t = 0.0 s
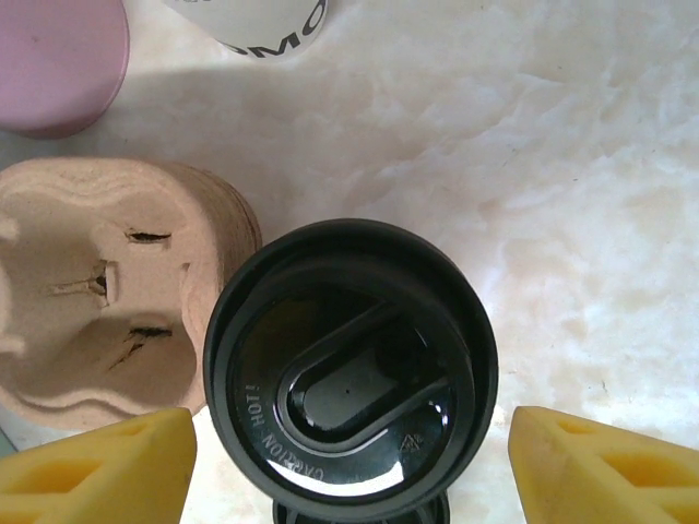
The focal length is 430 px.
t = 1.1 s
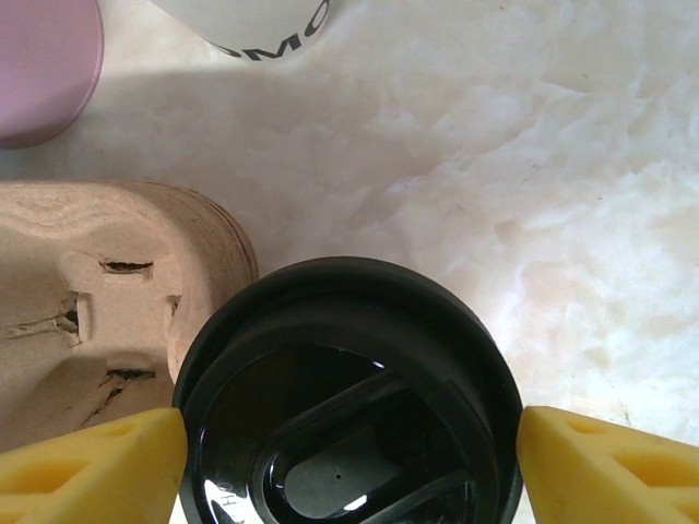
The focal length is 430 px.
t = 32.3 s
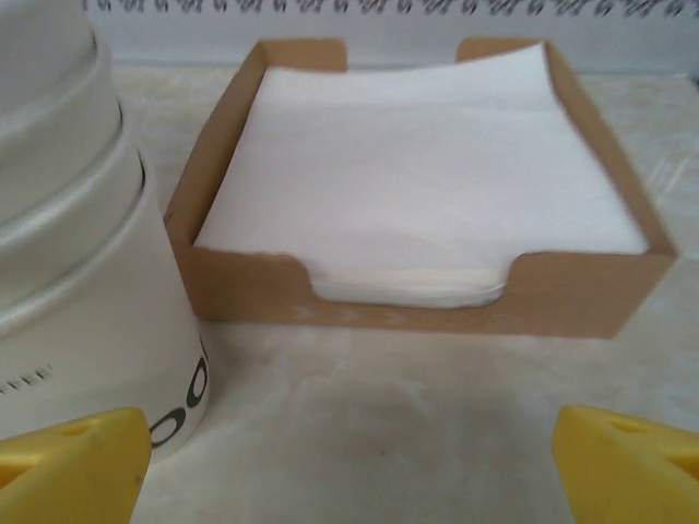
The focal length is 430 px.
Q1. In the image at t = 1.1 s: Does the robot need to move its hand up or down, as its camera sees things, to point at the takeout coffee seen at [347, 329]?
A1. up

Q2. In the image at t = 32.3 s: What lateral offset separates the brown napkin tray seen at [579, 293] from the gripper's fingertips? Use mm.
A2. right 96 mm

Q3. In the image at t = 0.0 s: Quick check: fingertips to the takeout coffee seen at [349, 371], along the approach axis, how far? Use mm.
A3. about 22 mm

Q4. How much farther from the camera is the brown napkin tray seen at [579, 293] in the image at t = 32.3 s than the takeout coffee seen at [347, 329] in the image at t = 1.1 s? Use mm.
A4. 93 mm

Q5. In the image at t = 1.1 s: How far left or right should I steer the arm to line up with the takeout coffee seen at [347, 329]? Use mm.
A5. left 1 mm

